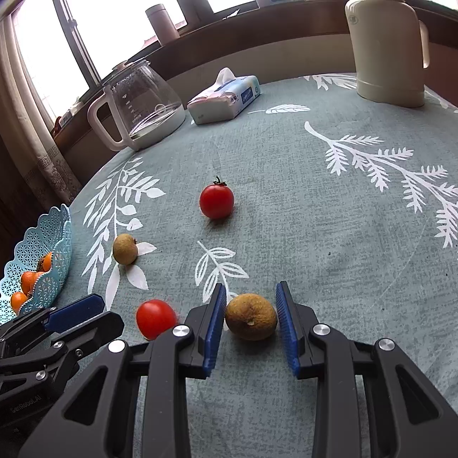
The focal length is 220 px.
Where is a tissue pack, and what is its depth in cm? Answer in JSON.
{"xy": [220, 103], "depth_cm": 31.2}
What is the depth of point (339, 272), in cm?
12.1
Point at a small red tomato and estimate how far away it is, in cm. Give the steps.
Position in the image: (216, 198)
Endpoints: (204, 188), (230, 213)
Size in pixels = √((230 − 204)² + (213 − 188)²) = 36 px
Actual size ≈ 3.0 cm
Distance from the camera = focal length × actual size / size in pixels = 220 × 3.0 / 36 = 18.3 cm
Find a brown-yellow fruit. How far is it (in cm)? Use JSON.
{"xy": [249, 315], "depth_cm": 10.7}
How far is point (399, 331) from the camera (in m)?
0.087
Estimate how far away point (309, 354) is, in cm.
7.0
